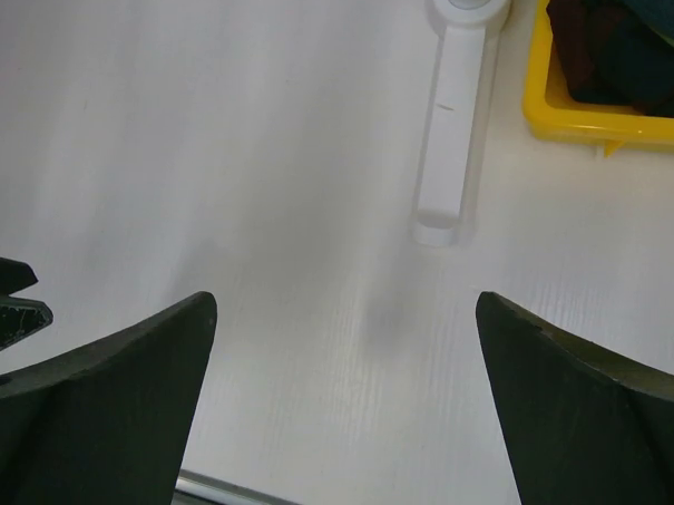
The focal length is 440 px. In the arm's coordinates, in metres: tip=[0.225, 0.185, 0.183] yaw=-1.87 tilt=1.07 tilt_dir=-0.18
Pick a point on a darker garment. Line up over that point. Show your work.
Darker garment: at (601, 37)
Going straight down, the gripper lands at: (395, 311)
Error right in the image ≈ 0.130 m
Error up in the image ≈ 0.159 m
Image right, in the arm's axes = (cos(yaw), sin(yaw)) = (cos(-1.87), sin(-1.87)) = (-0.295, -0.956)
Image up, in the arm's axes = (-sin(yaw), cos(yaw)) = (0.956, -0.295)
Move = error right * image right + error up * image up = 0.130 * (-0.295, -0.956) + 0.159 * (0.956, -0.295) = (0.114, -0.171) m
Target = tip + move = (0.225, 0.185) + (0.114, -0.171) = (0.339, 0.014) m
Distance to move = sqrt(0.114^2 + (-0.171)^2) = 0.206 m
Lined up before the move (within 0.02 m)? 0.206 >= 0.02, so no
